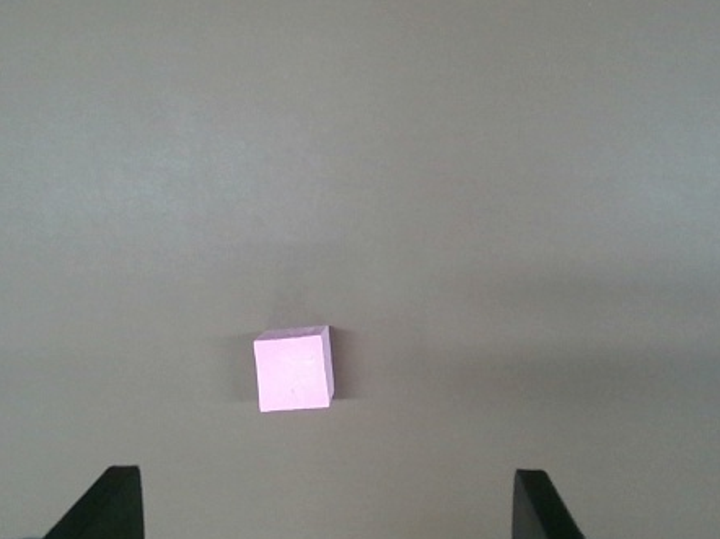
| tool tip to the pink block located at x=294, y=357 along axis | 37 cm |
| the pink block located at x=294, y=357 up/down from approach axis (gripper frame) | down: 5 cm |
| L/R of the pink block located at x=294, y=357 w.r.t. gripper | left |
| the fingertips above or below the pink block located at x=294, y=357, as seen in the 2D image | below |
